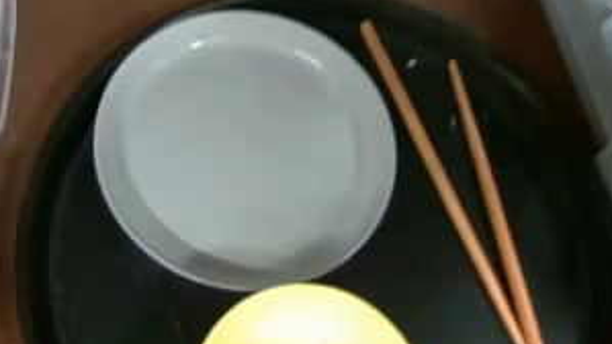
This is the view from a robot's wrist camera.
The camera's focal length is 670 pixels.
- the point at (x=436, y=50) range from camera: 48.4cm.
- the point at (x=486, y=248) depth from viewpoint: 43.6cm.
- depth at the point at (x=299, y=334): 36.7cm.
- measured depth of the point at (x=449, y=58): 48.4cm.
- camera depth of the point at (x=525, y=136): 47.5cm.
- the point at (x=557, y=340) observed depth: 42.4cm.
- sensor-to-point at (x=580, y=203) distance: 45.8cm.
